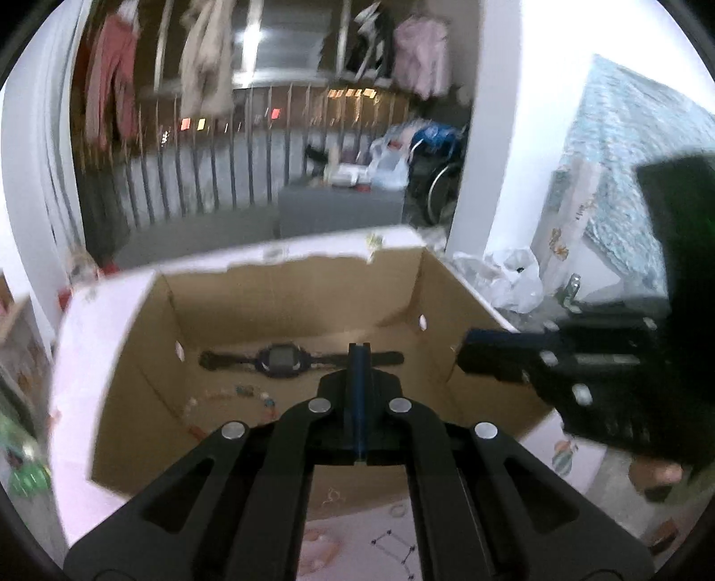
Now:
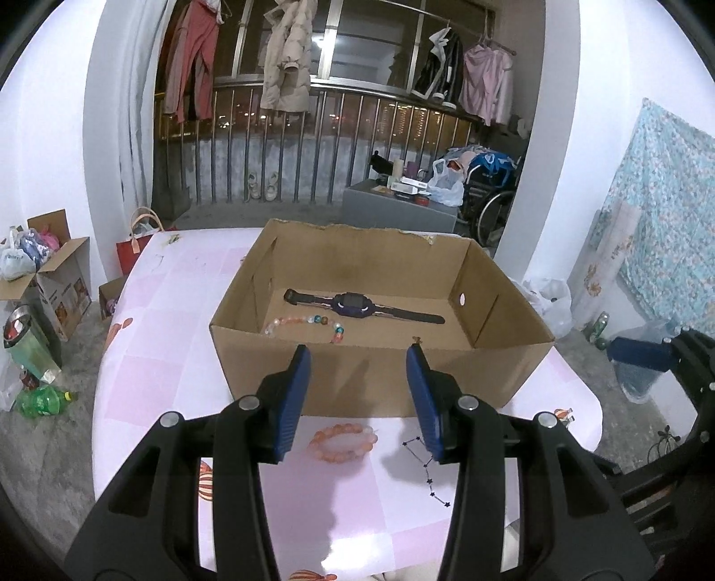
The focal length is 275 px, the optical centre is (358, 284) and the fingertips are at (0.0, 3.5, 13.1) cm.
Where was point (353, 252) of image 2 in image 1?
[270, 292]
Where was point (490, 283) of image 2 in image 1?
[454, 298]
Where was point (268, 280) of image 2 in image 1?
[175, 344]
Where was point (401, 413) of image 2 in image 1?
[363, 506]
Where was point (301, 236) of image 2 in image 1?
[200, 286]
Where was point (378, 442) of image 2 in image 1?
[341, 547]
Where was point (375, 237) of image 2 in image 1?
[295, 271]
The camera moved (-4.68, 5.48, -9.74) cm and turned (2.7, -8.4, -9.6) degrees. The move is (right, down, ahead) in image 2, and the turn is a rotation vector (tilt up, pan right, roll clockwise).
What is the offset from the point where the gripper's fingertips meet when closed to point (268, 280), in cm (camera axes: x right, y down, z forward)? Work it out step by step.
Match in image 1: (175, 344)
Lens distortion: too large to triangulate
Depth by eye ≈ 35.2 cm
Right of the camera ≈ -12.0 cm
Down from the camera ≈ -0.5 cm
Offset = (right, down, depth) − fingertips = (-12.0, -0.5, 35.2) − (0.0, 3.5, 13.1) = (-12.0, -4.0, 22.1) cm
Would the fingertips close on that exact spot? no
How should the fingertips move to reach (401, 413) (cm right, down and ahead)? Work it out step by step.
Match in image 1: (363, 506)
Lens distortion: too large to triangulate
Depth by eye ≈ 24.7 cm
Right of the camera ≈ 4.2 cm
Down from the camera ≈ 12.7 cm
Offset = (right, down, depth) − fingertips = (4.2, 12.7, 24.7) − (0.0, 3.5, 13.1) = (4.2, 9.2, 11.6) cm
Would the fingertips close on that exact spot? no
